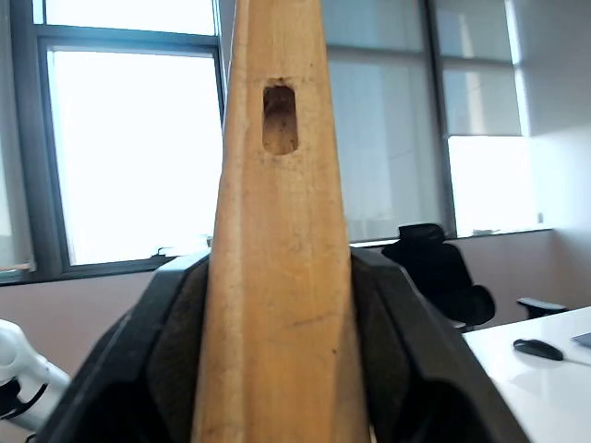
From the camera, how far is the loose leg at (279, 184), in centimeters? 7.8 centimeters.
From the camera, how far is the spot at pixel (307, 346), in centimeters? 6.7 centimeters.
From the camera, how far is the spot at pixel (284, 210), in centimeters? 7.6 centimeters.
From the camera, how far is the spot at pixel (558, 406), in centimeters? 47.4 centimeters.
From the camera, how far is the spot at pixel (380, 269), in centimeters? 7.0 centimeters.
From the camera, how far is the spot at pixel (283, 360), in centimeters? 6.5 centimeters.
